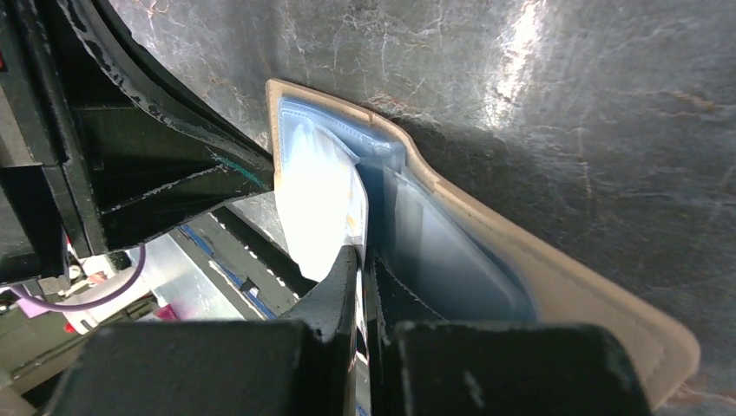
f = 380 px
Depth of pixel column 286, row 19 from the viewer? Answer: 0.136 m
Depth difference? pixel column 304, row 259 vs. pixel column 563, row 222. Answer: 0.099 m
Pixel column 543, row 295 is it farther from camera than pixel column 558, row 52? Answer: yes
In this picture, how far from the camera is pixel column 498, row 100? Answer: 0.094 m
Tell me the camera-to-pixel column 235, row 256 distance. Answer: 0.306 m
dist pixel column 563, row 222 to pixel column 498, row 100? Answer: 0.036 m
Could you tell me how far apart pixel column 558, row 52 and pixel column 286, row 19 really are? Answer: 0.097 m
